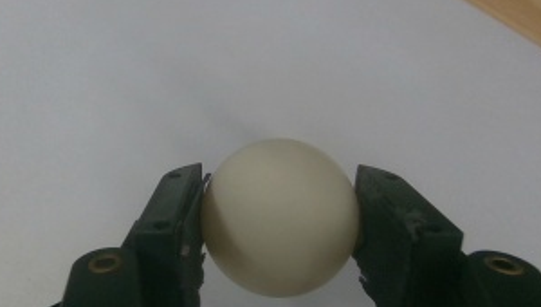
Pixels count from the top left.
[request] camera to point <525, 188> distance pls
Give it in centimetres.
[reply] 22.6 centimetres
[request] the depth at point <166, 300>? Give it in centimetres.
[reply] 7.3 centimetres
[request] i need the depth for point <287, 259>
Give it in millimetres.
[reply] 87 millimetres
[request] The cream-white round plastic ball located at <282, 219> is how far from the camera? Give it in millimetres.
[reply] 87 millimetres
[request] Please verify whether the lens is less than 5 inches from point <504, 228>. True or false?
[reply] false
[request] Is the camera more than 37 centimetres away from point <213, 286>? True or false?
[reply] false
